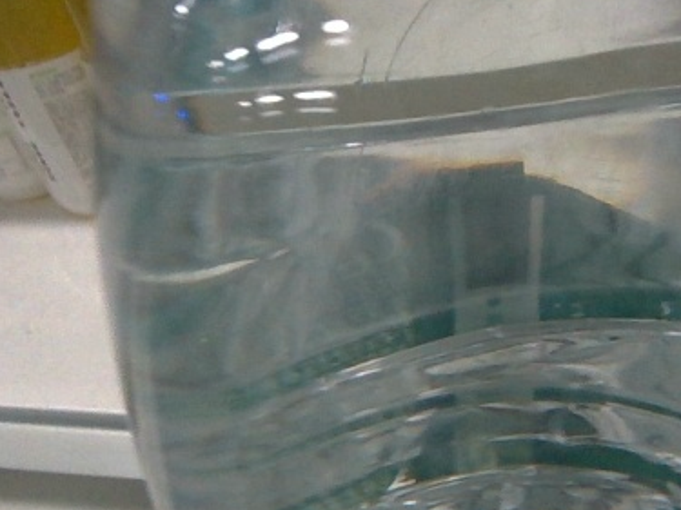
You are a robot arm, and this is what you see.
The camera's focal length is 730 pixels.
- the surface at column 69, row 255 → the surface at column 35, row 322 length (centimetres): 6.1
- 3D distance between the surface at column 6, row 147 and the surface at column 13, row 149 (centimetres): 0.4
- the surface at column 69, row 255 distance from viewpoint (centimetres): 46.2
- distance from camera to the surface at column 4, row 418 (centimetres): 36.9
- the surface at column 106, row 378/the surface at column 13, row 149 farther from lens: surface at column 13, row 149
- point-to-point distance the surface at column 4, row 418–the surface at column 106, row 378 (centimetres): 5.3
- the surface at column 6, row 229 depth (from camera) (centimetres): 50.2
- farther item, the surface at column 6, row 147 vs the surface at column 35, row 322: surface at column 6, row 147
